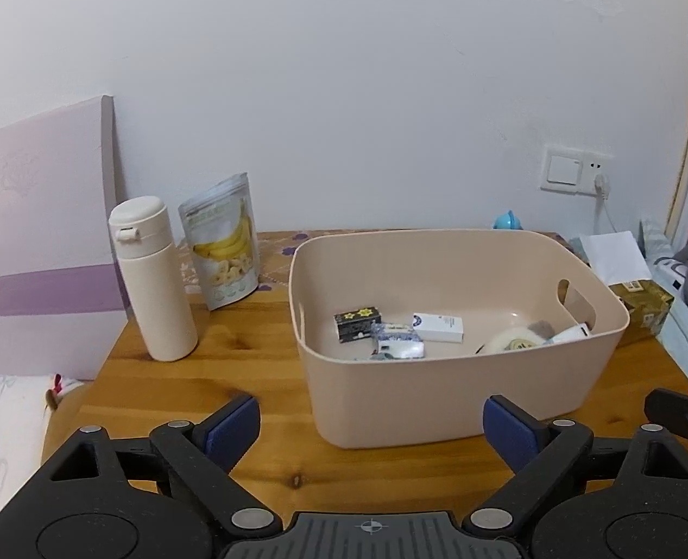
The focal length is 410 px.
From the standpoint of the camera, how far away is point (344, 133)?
65.0cm

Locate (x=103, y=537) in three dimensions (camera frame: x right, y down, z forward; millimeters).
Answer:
(-41, 41, 48)

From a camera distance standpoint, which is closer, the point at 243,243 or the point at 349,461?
the point at 349,461

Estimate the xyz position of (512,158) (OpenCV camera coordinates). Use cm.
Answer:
(30.6, -22.7, 67.5)

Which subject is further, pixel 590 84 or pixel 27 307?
pixel 27 307

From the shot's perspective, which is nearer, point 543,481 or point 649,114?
point 543,481

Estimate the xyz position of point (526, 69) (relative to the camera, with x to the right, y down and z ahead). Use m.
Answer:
(0.312, -0.375, 0.590)

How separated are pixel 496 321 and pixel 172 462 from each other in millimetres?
462

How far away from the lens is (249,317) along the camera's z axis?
0.505m

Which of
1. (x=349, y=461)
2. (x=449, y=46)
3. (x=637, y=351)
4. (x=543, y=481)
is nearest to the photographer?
(x=543, y=481)

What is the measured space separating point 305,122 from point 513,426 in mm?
623

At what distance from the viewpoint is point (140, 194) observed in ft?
2.227

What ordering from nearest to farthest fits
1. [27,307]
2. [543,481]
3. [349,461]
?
[543,481] < [349,461] < [27,307]

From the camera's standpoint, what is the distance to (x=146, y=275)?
0.371 metres

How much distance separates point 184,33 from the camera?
541mm

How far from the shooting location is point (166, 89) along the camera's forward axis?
588mm

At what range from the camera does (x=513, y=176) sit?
0.694 meters

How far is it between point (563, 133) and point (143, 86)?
761 mm

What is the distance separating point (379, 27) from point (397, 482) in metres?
0.628

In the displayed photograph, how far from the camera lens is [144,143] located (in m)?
0.630

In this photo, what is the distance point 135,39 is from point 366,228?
0.551 m

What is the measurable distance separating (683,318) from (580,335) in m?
0.364

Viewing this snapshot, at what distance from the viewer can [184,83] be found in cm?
58.6
